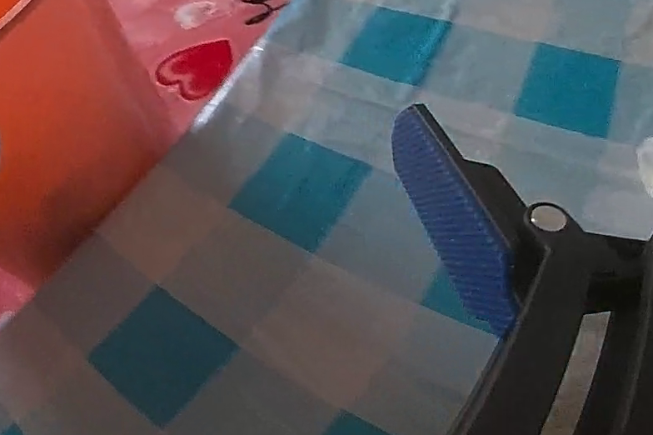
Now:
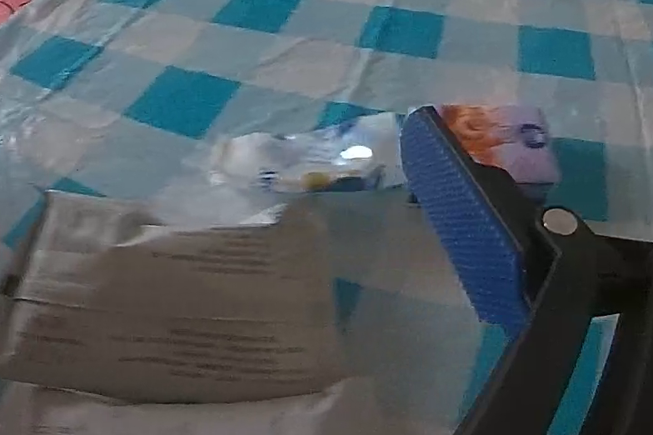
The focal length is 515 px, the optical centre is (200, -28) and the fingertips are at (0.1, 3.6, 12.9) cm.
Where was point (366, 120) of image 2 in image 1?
out of view
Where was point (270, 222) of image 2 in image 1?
out of view
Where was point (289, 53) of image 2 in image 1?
[651, 22]
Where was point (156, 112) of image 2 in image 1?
[548, 106]
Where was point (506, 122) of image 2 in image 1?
out of view
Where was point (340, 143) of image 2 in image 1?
out of view
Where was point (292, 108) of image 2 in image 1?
out of view
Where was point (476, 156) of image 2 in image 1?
out of view
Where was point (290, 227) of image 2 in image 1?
out of view
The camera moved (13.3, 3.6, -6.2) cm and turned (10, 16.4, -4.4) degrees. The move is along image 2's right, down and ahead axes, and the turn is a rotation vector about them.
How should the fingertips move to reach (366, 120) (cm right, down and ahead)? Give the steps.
Same point in image 1: out of view, so can't triangulate
Depth ≈ 22.7 cm
Right of the camera ≈ 7.8 cm
Down from the camera ≈ 7.0 cm
Offset = (right, down, depth) − fingertips = (7.8, 7.0, 22.7) − (0.1, 3.6, 12.9) = (7.7, 3.4, 9.8) cm
Would closing now pinch that exact spot? no
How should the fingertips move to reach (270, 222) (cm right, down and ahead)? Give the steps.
Same point in image 1: out of view, so can't triangulate
Depth ≈ 19.1 cm
Right of the camera ≈ 2.9 cm
Down from the camera ≈ 10.2 cm
Offset = (right, down, depth) − fingertips = (2.9, 10.2, 19.1) − (0.1, 3.6, 12.9) = (2.8, 6.6, 6.2) cm
Would closing now pinch that exact spot? no
